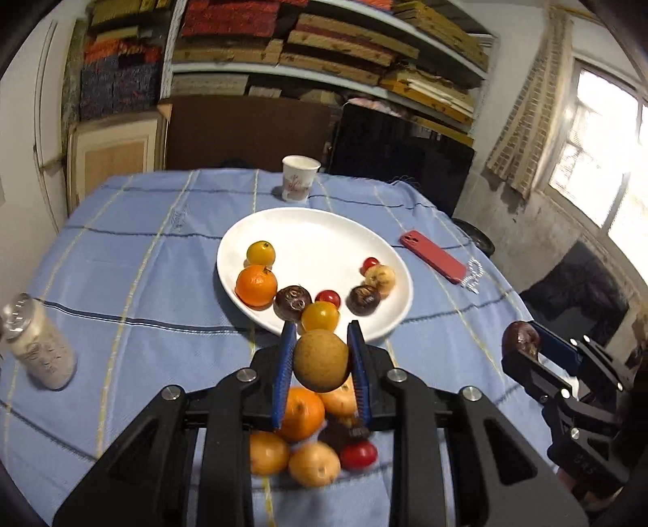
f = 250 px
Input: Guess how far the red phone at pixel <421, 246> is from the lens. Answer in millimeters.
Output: about 463 mm
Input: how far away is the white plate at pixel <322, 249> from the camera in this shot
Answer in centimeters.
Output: about 38.4 cm
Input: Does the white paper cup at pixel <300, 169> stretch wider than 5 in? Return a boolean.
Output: false
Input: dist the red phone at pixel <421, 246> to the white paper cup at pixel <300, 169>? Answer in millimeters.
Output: about 277 mm
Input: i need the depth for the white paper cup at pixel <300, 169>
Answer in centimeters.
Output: about 43.5 cm
